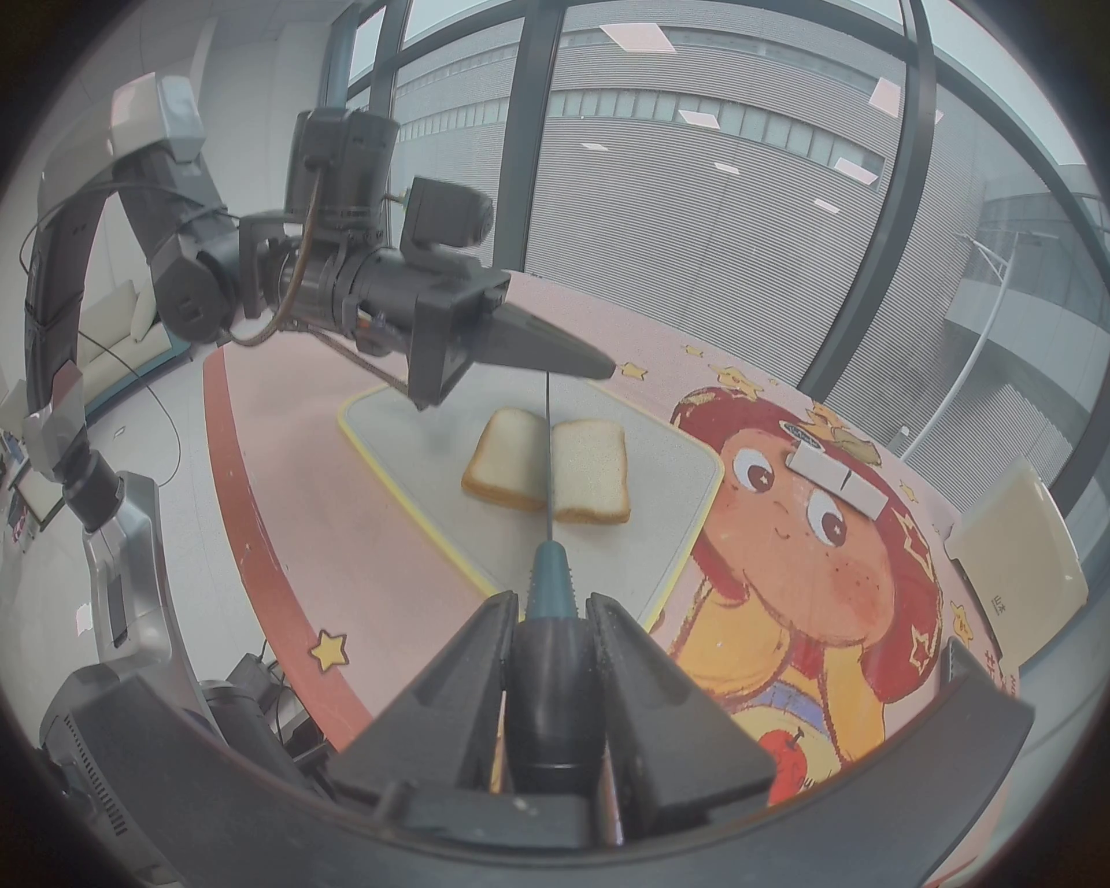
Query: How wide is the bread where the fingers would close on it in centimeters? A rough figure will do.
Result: 5
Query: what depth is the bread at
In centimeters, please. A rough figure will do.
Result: 18
